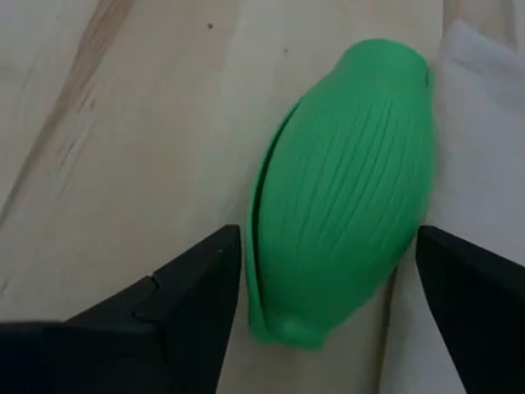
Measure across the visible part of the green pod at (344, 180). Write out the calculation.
Actual span: about 8.9 cm
Edges: (303, 347), (379, 40)
Span in the image = sqrt((379 - 303)^2 + (347 - 40)^2) = 316 px
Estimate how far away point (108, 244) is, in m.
0.113
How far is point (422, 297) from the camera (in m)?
0.124
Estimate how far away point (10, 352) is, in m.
0.035
